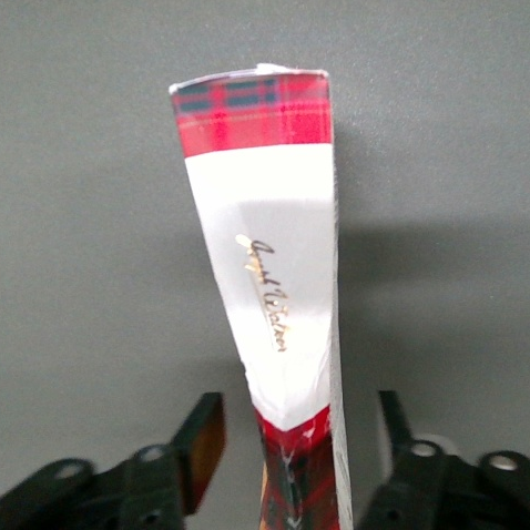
- the red cookie box at (x=268, y=286) relative to gripper: left 0.1 in, then up 2.2 in, then back 1.7 in
